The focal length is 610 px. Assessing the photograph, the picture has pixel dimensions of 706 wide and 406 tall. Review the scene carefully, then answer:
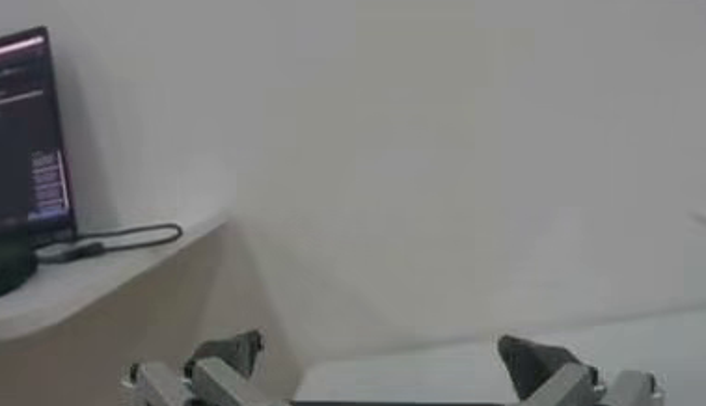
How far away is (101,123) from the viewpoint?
0.760m

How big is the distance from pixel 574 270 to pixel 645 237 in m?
0.082

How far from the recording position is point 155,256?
1.829 ft

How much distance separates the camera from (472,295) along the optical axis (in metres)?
0.702

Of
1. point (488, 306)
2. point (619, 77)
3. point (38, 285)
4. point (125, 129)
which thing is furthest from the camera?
point (125, 129)

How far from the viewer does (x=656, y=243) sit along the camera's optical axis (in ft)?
2.143

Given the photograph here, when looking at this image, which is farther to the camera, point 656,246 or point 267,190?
point 267,190

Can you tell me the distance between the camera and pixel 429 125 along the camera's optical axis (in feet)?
2.234

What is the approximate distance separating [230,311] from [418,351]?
238 millimetres

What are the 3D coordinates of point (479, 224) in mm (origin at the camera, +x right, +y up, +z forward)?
(142, -24, 687)

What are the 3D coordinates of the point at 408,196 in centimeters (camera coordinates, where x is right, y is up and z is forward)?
(6.3, 0.8, 69.8)

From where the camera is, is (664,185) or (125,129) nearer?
(664,185)

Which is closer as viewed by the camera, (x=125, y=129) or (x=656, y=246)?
(x=656, y=246)

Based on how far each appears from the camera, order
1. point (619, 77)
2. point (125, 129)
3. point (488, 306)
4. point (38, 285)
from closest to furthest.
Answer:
point (38, 285) < point (619, 77) < point (488, 306) < point (125, 129)

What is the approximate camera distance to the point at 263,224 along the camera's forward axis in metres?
0.739

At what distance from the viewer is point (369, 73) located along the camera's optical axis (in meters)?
0.685

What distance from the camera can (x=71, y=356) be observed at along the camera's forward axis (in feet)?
2.698

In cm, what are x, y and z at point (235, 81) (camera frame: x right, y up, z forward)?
(-13.7, 14.3, 71.7)

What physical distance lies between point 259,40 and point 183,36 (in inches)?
3.74

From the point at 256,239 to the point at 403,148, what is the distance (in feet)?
0.689

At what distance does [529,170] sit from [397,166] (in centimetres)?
14.5

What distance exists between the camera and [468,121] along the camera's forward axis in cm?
67.2

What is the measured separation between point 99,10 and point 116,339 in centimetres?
41.7
